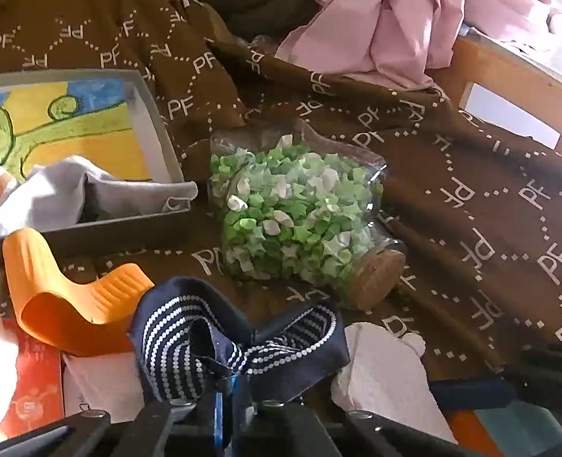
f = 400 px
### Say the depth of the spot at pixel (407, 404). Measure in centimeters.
Somewhere near 17.9 centimeters.

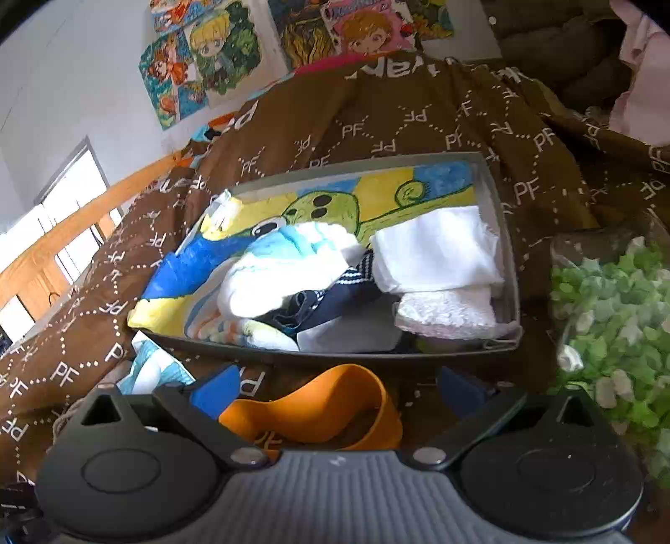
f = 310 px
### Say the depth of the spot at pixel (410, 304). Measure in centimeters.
Somewhere near 16.3 centimeters.

